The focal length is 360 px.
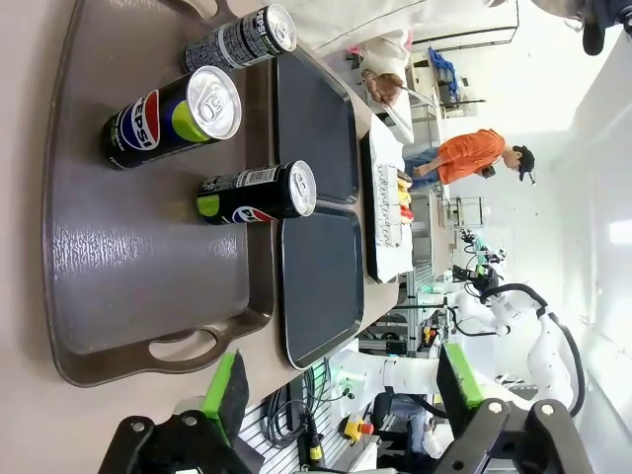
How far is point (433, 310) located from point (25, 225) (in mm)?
2891

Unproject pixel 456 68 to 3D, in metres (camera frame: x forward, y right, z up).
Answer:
(3.659, 1.660, 2.045)

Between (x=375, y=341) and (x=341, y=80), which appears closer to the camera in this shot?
(x=341, y=80)

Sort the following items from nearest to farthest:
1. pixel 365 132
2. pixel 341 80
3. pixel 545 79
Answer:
pixel 341 80
pixel 365 132
pixel 545 79

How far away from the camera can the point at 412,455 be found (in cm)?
276.5

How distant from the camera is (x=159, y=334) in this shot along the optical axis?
0.994 feet

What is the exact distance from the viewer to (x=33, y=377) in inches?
7.35

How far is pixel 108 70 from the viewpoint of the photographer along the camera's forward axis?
25.2 centimetres

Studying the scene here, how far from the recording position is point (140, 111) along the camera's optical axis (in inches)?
8.69

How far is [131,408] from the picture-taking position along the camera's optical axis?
0.266 m

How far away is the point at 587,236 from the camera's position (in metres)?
3.054

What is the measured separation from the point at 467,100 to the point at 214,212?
415.1cm

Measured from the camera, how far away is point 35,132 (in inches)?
7.71

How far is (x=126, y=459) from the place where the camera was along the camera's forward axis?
3.02 inches

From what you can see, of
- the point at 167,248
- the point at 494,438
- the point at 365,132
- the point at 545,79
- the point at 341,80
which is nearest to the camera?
the point at 494,438

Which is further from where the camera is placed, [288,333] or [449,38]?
[449,38]

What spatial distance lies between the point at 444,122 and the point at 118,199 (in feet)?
13.837

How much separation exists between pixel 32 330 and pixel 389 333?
110.02 inches

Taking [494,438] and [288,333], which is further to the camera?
[288,333]

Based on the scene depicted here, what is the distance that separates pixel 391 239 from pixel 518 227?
348.0cm

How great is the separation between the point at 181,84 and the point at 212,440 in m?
0.201

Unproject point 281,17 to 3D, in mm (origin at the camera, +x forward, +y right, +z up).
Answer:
(300, -33, 218)

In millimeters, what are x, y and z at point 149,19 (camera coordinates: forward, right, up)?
(288, -170, 228)
